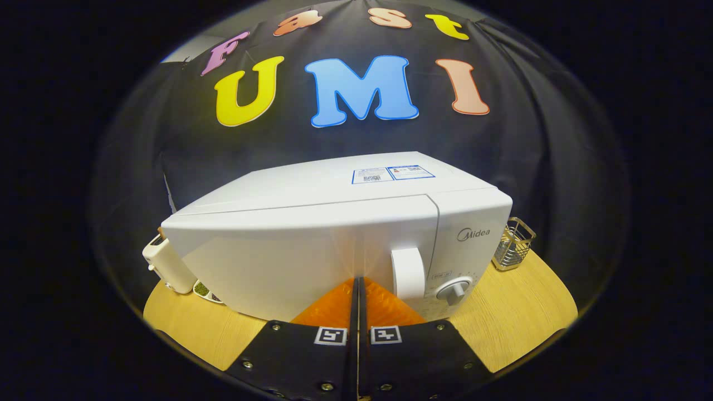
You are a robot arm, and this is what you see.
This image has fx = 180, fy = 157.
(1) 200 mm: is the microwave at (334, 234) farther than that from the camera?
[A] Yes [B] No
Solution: [B] No
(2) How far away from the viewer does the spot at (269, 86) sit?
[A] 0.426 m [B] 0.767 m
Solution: [A] 0.426 m
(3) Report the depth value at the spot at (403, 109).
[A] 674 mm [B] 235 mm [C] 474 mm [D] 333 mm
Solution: [C] 474 mm
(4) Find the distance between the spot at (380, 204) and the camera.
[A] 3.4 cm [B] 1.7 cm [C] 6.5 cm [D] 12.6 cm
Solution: [D] 12.6 cm
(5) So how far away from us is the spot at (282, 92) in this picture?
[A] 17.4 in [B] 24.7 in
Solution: [A] 17.4 in
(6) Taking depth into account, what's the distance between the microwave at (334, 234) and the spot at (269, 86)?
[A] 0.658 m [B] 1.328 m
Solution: [A] 0.658 m
